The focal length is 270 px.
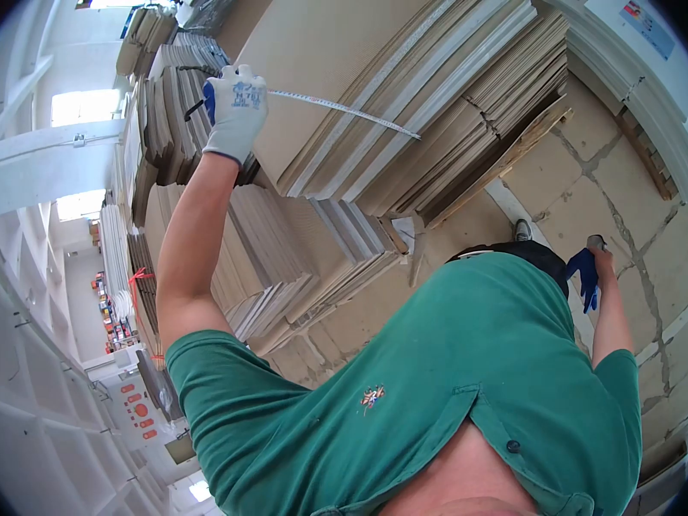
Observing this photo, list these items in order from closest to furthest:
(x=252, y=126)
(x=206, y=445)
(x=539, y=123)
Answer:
1. (x=206, y=445)
2. (x=252, y=126)
3. (x=539, y=123)

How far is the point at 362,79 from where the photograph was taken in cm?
47.7

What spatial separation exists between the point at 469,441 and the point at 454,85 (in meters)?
0.770

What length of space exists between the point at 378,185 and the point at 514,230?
713 mm

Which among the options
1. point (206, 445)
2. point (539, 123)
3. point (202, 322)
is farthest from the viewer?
point (539, 123)

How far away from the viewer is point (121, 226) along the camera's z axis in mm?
1624

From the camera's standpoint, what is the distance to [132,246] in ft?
2.823

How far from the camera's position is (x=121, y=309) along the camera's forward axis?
1.608 meters

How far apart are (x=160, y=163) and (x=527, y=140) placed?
5.687 feet

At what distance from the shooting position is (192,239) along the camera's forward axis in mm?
268

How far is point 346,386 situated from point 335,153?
569 mm

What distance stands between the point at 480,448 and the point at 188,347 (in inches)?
10.70

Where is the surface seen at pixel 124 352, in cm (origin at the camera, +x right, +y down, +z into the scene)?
(-558.2, 235.4, 470.0)

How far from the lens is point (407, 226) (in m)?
1.370

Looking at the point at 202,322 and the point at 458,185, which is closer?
the point at 202,322

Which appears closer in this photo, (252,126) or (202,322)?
(202,322)

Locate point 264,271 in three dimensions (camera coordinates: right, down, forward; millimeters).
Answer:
(-298, 51, 970)

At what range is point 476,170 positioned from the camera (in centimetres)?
96.1

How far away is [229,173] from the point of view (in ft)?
1.003

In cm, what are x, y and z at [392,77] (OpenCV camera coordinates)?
(11.1, -40.6, 49.1)

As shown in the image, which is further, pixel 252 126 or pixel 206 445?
pixel 252 126

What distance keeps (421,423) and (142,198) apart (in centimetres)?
152.6

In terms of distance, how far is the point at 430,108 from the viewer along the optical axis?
631mm
